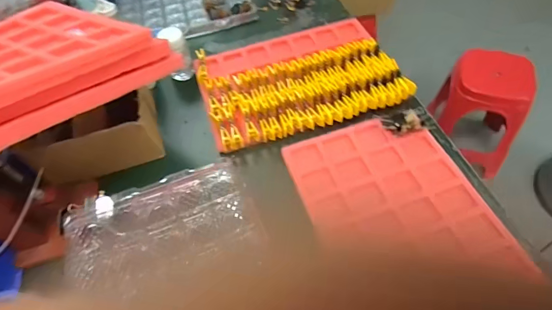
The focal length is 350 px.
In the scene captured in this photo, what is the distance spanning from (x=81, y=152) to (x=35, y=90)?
0.280 metres

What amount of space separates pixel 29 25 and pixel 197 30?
1.726ft

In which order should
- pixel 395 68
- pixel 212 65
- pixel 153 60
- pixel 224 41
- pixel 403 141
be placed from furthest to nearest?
pixel 224 41
pixel 212 65
pixel 395 68
pixel 403 141
pixel 153 60

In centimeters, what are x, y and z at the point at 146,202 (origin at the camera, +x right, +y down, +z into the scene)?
(-23.5, 8.6, 63.0)

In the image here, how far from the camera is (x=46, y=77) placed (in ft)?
1.625

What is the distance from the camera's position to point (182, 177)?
25.33 inches

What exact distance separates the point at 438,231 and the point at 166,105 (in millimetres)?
716

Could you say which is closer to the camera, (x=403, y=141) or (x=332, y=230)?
(x=332, y=230)

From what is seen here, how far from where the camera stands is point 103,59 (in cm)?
54.1

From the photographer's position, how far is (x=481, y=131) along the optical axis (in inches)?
69.87

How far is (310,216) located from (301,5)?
772 millimetres

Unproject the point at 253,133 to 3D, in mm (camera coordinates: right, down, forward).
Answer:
(-52, -50, 802)

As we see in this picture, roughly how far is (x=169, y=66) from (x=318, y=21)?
61.0 cm

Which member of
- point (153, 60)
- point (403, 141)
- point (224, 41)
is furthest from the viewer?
point (224, 41)

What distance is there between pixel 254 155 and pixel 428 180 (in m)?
0.393

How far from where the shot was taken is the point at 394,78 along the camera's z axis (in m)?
0.852

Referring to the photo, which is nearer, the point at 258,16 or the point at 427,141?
the point at 427,141

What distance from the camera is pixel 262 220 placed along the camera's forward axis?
0.847 metres

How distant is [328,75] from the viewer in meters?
0.869

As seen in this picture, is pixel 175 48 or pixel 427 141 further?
pixel 175 48

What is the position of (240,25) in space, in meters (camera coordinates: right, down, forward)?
(-0.117, -0.429, 1.151)

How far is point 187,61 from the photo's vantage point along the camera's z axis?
3.219 feet

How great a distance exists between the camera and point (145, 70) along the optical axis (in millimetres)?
638
